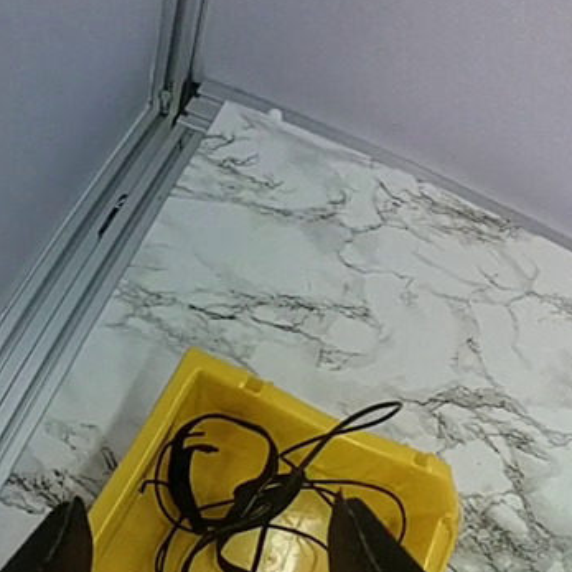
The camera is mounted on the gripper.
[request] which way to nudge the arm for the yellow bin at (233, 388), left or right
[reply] right
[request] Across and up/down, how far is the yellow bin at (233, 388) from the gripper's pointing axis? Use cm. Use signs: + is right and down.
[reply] [1.1, 7.7]
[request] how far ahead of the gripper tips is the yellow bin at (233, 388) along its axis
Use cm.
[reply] 13.2
